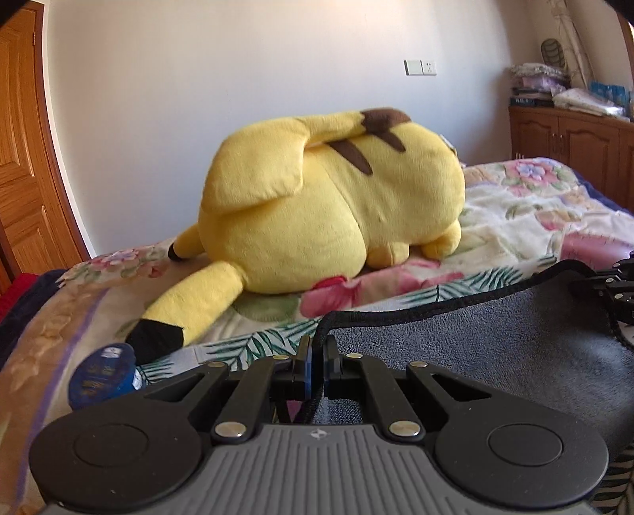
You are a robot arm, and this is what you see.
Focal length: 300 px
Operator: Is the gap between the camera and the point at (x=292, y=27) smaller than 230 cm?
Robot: yep
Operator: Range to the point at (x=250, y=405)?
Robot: Its depth is about 6.9 cm.
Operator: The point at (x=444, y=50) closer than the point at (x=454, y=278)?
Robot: nope
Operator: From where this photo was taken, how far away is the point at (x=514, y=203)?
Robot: Maybe 52.6 cm.
